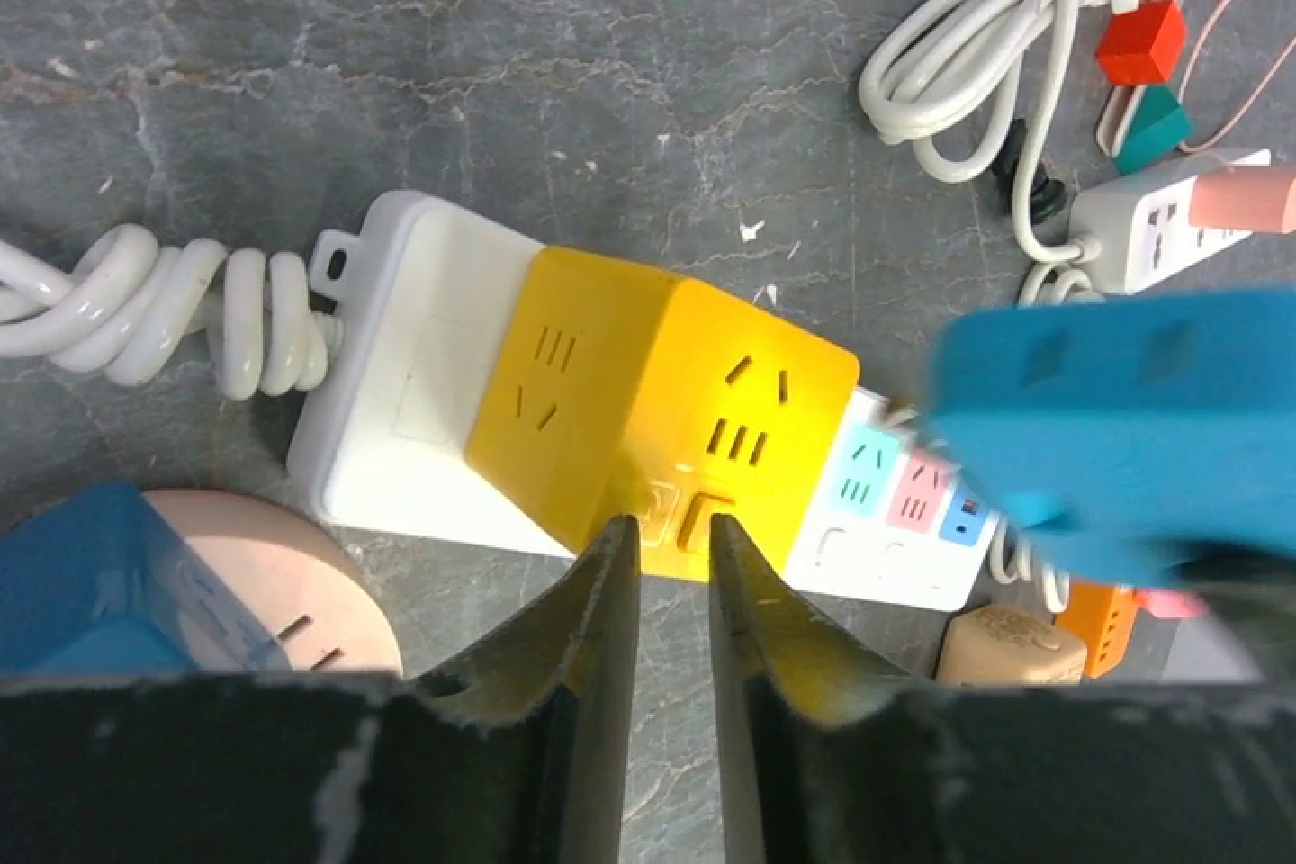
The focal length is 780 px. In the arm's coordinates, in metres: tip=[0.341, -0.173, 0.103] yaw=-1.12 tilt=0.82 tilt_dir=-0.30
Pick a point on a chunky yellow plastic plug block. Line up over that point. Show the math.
Chunky yellow plastic plug block: pixel (663, 404)
Spot straight below the gripper: (649, 520)
Offset right in the picture ≈ 0.005 m
Offset up in the picture ≈ 0.023 m
Picture right, in the arm's axes = (cos(yaw), sin(yaw)) = (cos(-1.12), sin(-1.12)) = (0.436, -0.900)
Picture up, in the arm's axes = (-sin(yaw), cos(yaw)) = (0.900, 0.436)
Move = offset right * picture right + offset up * picture up = 0.005 * (0.436, -0.900) + 0.023 * (0.900, 0.436) = (0.023, 0.006) m
Target = tip + move = (0.341, -0.173) + (0.023, 0.006) = (0.364, -0.167) m
Length of the move = sqrt(0.023^2 + 0.006^2) = 0.024 m
Lined up to begin with (within 0.02 m)? 0.024 >= 0.02, so no
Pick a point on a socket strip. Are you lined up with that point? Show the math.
Socket strip: pixel (1129, 211)
Spot straight below the gripper: (649, 520)
Offset right in the picture ≈ 0.316 m
Offset up in the picture ≈ 0.049 m
Picture right, in the arm's axes = (cos(yaw), sin(yaw)) = (cos(-1.12), sin(-1.12)) = (0.436, -0.900)
Picture up, in the arm's axes = (-sin(yaw), cos(yaw)) = (0.900, 0.436)
Move = offset right * picture right + offset up * picture up = 0.316 * (0.436, -0.900) + 0.049 * (0.900, 0.436) = (0.182, -0.263) m
Target = tip + move = (0.341, -0.173) + (0.182, -0.263) = (0.523, -0.436) m
Length of the move = sqrt(0.182^2 + (-0.263)^2) = 0.320 m
Lined up (within 0.02 m)? 0.320 >= 0.02, so no
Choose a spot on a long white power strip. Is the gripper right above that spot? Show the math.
Long white power strip: pixel (425, 274)
Spot straight below the gripper: (649, 520)
Offset right in the picture ≈ -0.020 m
Offset up in the picture ≈ 0.045 m
Picture right, in the arm's axes = (cos(yaw), sin(yaw)) = (cos(-1.12), sin(-1.12)) = (0.436, -0.900)
Picture up, in the arm's axes = (-sin(yaw), cos(yaw)) = (0.900, 0.436)
Move = offset right * picture right + offset up * picture up = -0.020 * (0.436, -0.900) + 0.045 * (0.900, 0.436) = (0.032, 0.038) m
Target = tip + move = (0.341, -0.173) + (0.032, 0.038) = (0.373, -0.135) m
Length of the move = sqrt(0.032^2 + 0.038^2) = 0.050 m
Lined up (within 0.02 m)? 0.050 >= 0.02, so no
